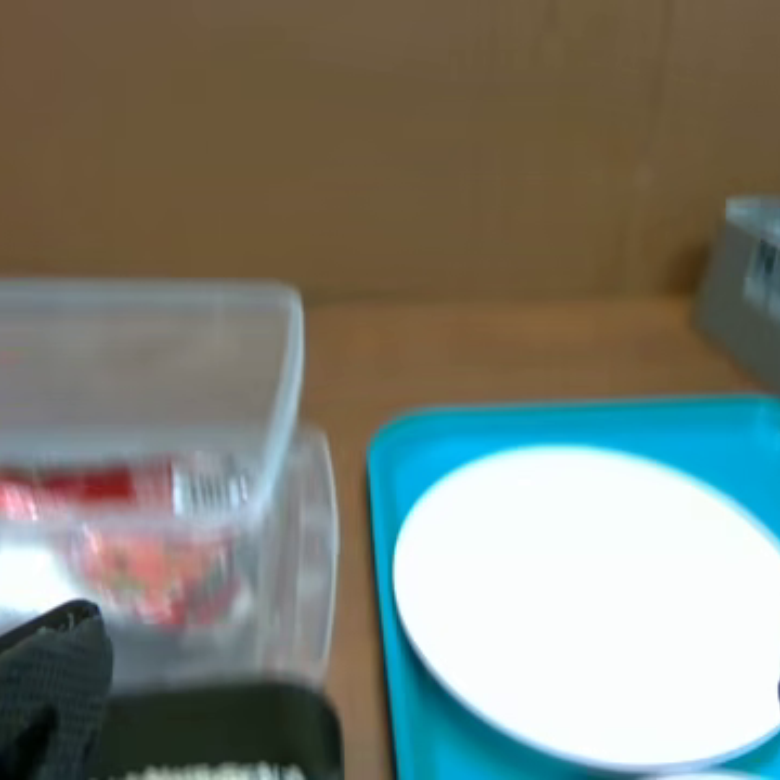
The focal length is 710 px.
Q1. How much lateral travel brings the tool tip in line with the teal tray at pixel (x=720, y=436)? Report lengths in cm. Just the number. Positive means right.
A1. +17.5

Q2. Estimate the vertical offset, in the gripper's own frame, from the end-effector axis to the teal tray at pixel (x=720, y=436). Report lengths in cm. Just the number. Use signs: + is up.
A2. -15.6

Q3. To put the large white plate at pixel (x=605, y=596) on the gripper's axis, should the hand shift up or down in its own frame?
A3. down

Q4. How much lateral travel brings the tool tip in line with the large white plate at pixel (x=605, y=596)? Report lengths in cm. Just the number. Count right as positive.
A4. +7.2

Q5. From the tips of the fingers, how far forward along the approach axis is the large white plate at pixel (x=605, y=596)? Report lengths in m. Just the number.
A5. 0.182

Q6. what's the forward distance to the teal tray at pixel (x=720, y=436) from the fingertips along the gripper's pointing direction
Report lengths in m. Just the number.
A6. 0.330

